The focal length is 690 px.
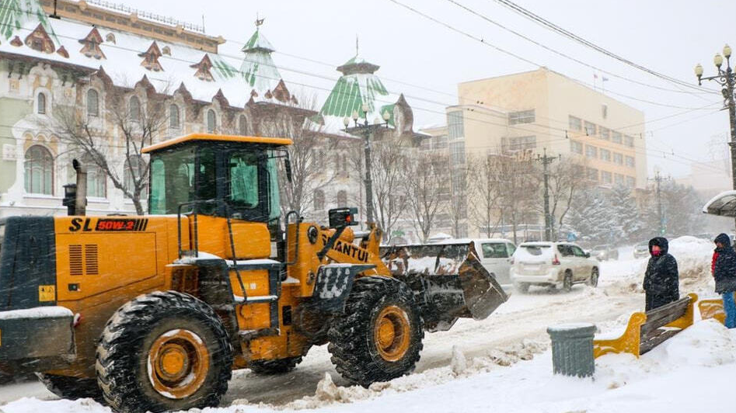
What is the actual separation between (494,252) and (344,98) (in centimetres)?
2684

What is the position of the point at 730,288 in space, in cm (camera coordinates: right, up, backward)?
(619, -140, -1216)

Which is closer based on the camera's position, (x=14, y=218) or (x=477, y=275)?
(x=14, y=218)

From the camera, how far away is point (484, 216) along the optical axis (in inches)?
2262

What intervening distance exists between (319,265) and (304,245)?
0.35m

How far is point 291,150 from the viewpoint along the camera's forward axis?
28.2 meters

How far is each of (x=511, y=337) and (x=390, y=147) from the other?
24814mm

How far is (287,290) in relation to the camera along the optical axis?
28.2ft

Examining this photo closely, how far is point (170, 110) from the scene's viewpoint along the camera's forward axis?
3723 cm

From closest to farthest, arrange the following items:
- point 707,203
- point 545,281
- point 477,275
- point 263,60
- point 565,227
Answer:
point 477,275
point 707,203
point 545,281
point 263,60
point 565,227

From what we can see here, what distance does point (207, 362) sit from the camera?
6.92 meters

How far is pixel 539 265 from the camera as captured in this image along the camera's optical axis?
22.6 meters

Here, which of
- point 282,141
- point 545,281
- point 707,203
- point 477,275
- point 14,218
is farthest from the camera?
point 545,281

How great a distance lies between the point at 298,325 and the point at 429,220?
31.3 metres

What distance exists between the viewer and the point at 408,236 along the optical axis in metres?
49.7

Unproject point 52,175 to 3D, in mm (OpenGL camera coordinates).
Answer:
(-15975, 1555, -34514)

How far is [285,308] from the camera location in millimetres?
8578

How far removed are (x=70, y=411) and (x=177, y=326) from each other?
1246mm

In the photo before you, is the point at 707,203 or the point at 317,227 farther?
the point at 707,203

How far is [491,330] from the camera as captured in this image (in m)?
14.5

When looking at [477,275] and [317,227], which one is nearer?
[317,227]

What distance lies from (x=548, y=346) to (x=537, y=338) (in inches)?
70.3

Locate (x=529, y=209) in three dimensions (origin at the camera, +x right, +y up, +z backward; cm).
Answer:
(1282, -28, -5588)
